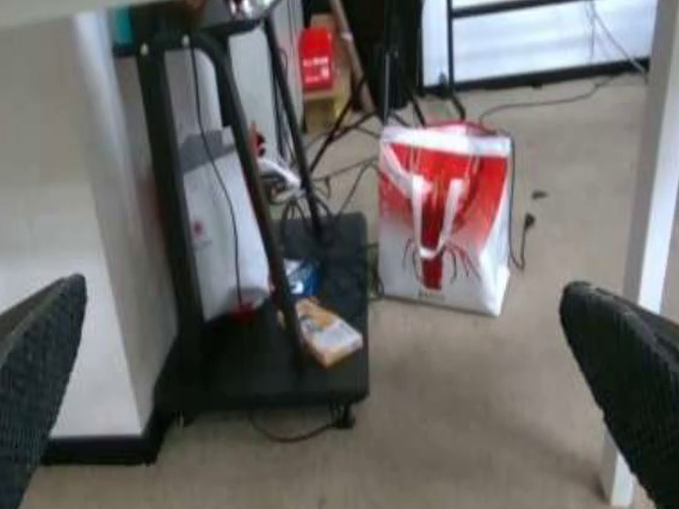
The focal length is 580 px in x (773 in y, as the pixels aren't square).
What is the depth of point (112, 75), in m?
0.97
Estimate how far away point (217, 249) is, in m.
1.13
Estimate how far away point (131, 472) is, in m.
1.05
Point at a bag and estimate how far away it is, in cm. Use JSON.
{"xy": [443, 197], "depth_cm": 122.0}
